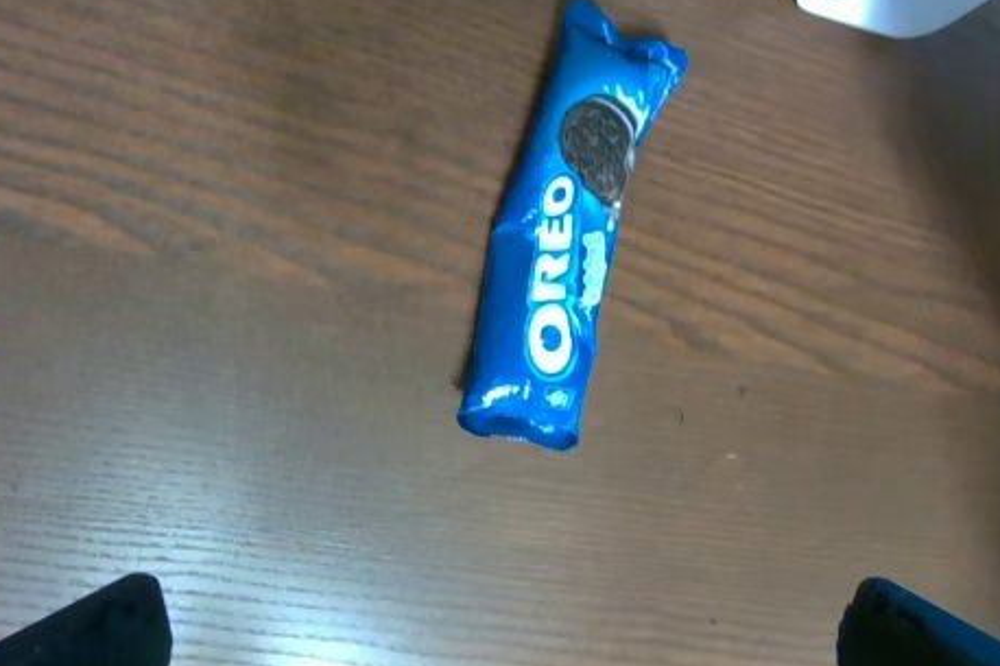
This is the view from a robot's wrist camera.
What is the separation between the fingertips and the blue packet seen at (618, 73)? ~27.6 cm
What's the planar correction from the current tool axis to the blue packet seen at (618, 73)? right by 5.2 cm / up by 5.1 cm
